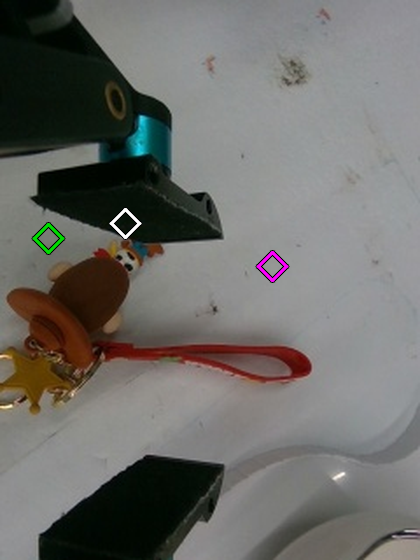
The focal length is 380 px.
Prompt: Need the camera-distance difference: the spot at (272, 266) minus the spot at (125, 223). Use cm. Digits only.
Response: 12.7

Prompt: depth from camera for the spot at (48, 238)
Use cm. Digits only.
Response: 17.3

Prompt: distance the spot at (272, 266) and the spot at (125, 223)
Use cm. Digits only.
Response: 13.8

